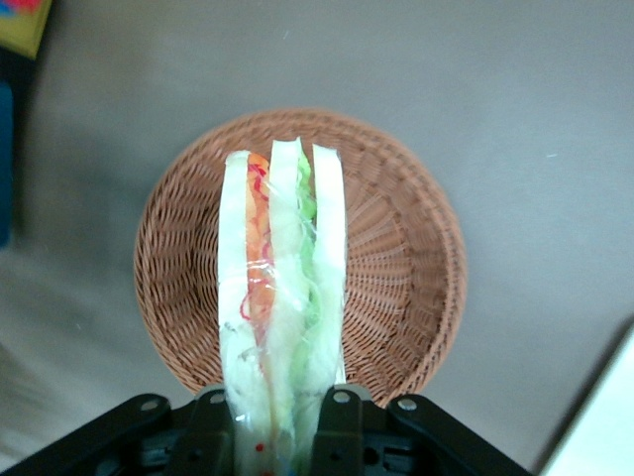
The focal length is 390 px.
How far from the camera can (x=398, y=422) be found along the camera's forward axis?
0.348 feet

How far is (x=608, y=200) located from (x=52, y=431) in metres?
0.643

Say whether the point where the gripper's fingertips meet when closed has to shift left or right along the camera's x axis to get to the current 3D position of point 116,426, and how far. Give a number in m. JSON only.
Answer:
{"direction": "left", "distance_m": 0.042}

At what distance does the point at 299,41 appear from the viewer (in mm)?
351

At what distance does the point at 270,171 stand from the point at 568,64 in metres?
0.320

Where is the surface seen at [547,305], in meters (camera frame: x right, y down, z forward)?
(0.219, 0.060, 0.367)

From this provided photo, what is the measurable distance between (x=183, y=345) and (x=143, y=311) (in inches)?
1.97

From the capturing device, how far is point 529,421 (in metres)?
0.389

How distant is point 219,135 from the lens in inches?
12.61

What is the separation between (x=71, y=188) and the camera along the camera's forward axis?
1.306 feet

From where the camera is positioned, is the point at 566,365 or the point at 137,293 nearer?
the point at 137,293

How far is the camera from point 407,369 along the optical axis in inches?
13.46

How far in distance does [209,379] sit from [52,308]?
20.8 cm

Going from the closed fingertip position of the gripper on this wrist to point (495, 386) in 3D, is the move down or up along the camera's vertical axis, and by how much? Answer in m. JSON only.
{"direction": "down", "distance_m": 0.092}

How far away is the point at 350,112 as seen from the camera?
357 mm

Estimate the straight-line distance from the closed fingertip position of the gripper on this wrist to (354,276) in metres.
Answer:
0.206

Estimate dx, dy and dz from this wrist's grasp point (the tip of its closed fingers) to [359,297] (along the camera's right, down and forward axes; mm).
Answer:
(50, -1, 204)

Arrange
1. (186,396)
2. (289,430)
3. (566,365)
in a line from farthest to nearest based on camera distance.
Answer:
1. (186,396)
2. (566,365)
3. (289,430)

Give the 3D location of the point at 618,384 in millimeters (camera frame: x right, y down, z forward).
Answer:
(289, 136, 369)

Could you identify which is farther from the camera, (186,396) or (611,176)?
(186,396)

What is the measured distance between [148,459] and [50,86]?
1.367 feet

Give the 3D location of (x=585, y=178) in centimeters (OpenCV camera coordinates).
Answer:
(24.1, -5.8, 34.5)

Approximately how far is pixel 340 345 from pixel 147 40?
371 mm

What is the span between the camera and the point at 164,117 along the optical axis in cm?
37.6

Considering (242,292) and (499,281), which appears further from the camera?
(499,281)

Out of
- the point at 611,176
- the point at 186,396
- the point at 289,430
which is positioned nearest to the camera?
the point at 289,430

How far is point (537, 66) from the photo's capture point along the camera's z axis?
0.334 meters
